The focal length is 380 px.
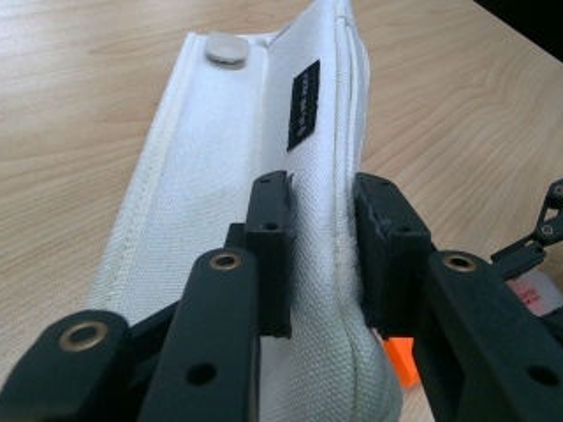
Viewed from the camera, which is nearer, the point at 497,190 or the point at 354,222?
the point at 354,222

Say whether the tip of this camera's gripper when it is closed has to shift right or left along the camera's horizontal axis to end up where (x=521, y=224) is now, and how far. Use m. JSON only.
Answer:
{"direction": "right", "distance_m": 0.153}

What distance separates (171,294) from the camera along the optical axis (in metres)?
0.162

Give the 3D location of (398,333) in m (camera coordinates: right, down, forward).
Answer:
(0.027, 0.028, 0.086)

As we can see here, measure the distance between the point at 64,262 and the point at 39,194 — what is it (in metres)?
0.037

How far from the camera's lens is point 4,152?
0.183 m

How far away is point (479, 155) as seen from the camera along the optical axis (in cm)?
29.0

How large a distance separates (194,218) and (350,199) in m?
0.095

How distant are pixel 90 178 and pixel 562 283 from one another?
0.282 metres

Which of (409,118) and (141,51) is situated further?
(409,118)

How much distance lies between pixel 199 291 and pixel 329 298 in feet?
0.120

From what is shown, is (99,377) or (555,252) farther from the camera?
(555,252)

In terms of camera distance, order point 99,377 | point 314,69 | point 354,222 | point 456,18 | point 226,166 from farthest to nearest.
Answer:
point 456,18 > point 226,166 > point 314,69 > point 354,222 > point 99,377

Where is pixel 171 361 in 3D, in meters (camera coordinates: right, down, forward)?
(-0.015, 0.021, 0.053)

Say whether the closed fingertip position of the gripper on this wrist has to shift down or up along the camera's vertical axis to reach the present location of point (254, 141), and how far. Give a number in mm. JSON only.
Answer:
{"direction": "up", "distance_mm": 46}

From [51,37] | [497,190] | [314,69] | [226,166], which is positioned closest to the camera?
[314,69]

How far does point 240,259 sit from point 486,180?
0.840 feet

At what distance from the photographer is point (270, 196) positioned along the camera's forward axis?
9.9 centimetres

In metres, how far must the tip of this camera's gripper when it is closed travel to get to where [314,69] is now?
0.084

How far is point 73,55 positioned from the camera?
0.231 m

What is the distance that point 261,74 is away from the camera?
243 mm

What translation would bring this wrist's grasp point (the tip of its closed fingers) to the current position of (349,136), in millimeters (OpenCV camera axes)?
(9, -33, 16)

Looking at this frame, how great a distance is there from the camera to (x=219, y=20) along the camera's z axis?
29.6 cm

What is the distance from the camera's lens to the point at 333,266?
9.6 centimetres

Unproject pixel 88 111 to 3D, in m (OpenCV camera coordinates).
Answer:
(-0.104, -0.054, 0.211)

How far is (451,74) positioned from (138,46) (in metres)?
0.274

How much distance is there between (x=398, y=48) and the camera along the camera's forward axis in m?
0.352
